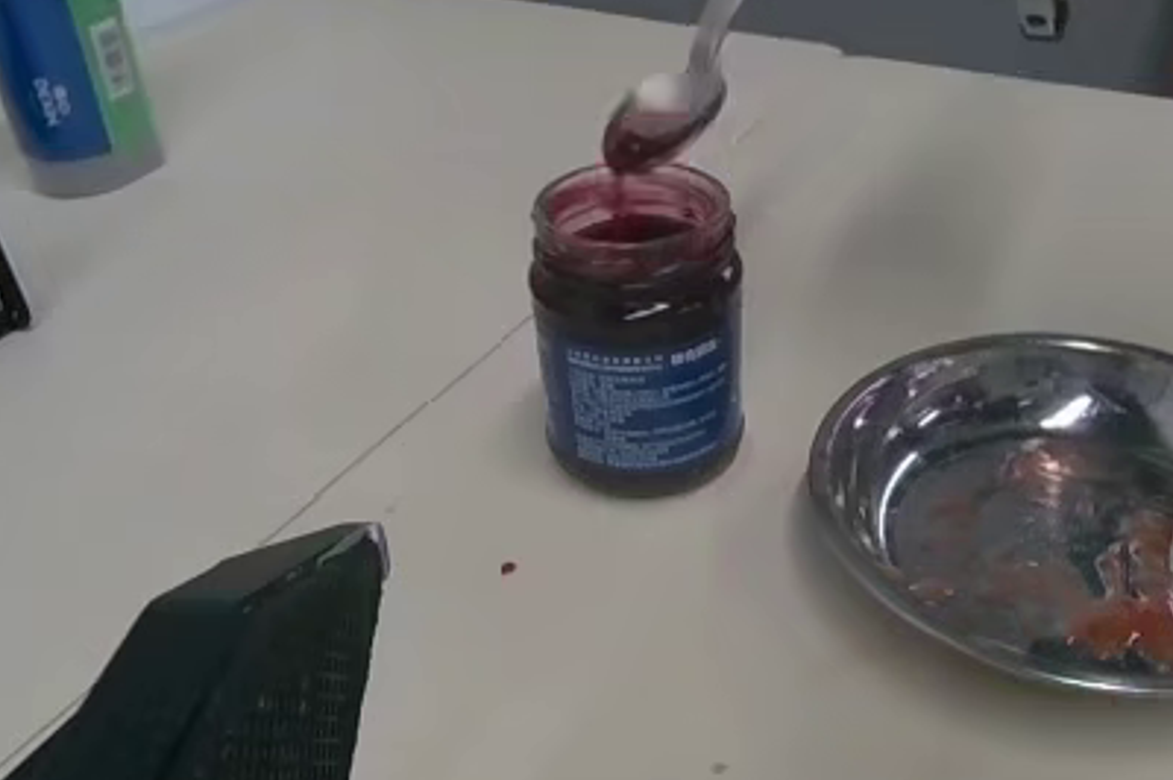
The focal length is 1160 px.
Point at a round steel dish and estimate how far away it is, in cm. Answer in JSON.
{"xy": [1004, 485], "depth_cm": 31.8}
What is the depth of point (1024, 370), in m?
0.335
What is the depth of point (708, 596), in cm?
29.2
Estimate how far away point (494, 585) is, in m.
0.298
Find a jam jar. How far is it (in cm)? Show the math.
Position in the image: (634, 250)
Opposite edges: (636, 174), (636, 494)
Size in the image = 494 − 174 = 320 px
Actual size ≈ 8.6 cm
Distance = focal length × actual size ÷ size in the image = 1160 × 8.6 ÷ 320 = 31.2 cm
